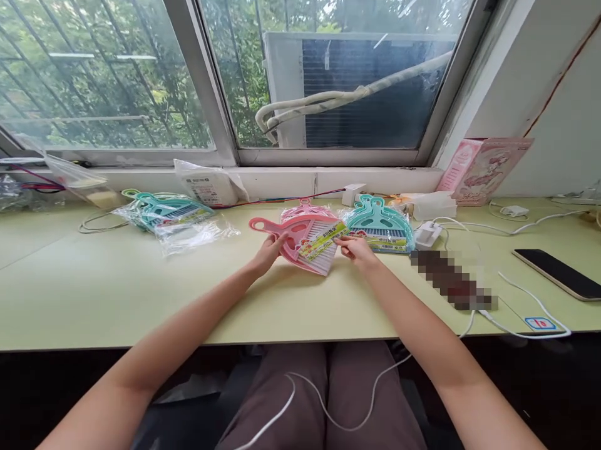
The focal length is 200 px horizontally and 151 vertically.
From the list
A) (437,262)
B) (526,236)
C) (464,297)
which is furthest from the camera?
(526,236)

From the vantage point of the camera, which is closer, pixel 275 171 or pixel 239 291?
pixel 239 291

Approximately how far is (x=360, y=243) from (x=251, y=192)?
0.50 metres

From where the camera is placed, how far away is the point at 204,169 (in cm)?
59.0

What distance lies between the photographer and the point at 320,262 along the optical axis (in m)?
0.41

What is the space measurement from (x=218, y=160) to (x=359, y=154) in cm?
51.0

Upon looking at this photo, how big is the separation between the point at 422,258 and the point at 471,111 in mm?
584

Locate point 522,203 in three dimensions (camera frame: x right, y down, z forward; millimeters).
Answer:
(817, -104, 654)

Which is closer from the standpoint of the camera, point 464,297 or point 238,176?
point 464,297

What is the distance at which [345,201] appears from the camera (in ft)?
2.24

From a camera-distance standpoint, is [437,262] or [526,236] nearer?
[437,262]

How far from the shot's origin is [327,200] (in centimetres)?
74.4

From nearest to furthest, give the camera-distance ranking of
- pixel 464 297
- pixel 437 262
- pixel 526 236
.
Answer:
pixel 464 297 < pixel 437 262 < pixel 526 236

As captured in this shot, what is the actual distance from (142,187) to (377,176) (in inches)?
35.27

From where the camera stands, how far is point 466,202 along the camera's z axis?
64.8 cm

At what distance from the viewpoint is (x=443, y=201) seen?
0.58 m

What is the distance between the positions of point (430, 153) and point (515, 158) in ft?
0.81

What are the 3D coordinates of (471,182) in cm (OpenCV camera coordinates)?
(55.1, -18.4, 59.2)

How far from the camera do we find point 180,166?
60.7cm

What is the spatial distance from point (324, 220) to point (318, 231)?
0.125 feet

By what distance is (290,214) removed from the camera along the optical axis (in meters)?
0.62

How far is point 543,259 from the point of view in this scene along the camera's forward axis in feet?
1.34

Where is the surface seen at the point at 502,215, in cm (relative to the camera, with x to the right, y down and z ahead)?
(67.5, -4.4, 60.2)
